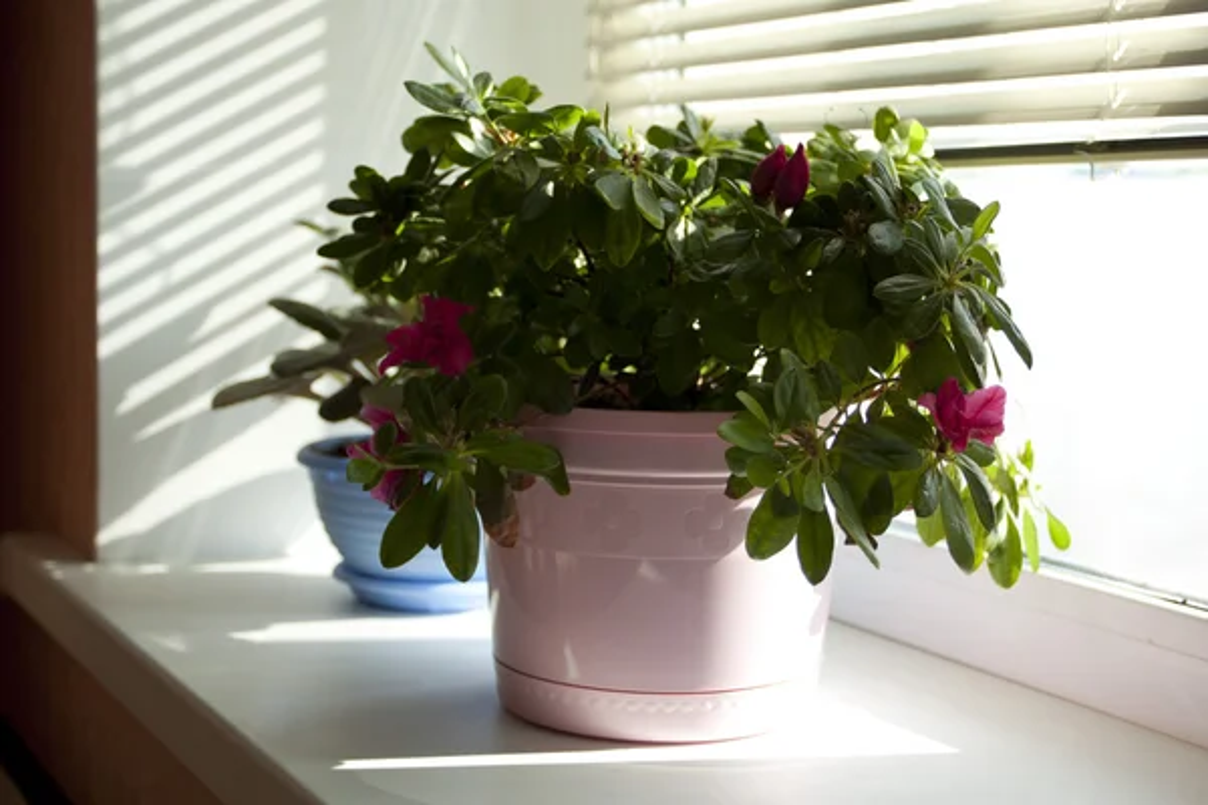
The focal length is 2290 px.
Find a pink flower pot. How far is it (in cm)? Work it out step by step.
Position in the image: (649, 590)
Endpoints: (540, 421), (737, 735)
Size in pixels = sqrt((737 - 540)**2 + (735 - 421)**2) = 371 px
True size ~ 18.5 cm
Distance = focal length * true size / size in pixels = 2290 * 18.5 / 371 = 114.2 cm
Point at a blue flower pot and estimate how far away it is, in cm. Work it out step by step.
Position in the image: (365, 542)
Endpoints: (298, 453), (445, 610)
Size in pixels = sqrt((445 - 298)**2 + (610 - 453)**2) = 215 px
True size ~ 13.4 cm
Distance = focal length * true size / size in pixels = 2290 * 13.4 / 215 = 142.7 cm
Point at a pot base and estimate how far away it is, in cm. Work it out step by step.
Position in the image: (649, 709)
Endpoints: (500, 701), (794, 713)
Size in pixels = sqrt((794 - 500)**2 + (713 - 701)**2) = 294 px
True size ~ 15.0 cm
Distance = focal length * true size / size in pixels = 2290 * 15.0 / 294 = 116.8 cm
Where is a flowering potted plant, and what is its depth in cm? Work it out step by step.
Position in the image: (677, 393)
Endpoints: (321, 248), (1064, 544)
Size in pixels = sqrt((1064 - 321)**2 + (544 - 248)**2) = 800 px
True size ~ 39.3 cm
Distance = focal length * true size / size in pixels = 2290 * 39.3 / 800 = 112.5 cm
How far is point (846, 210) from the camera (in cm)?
107.0
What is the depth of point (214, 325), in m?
1.58
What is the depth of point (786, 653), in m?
1.17
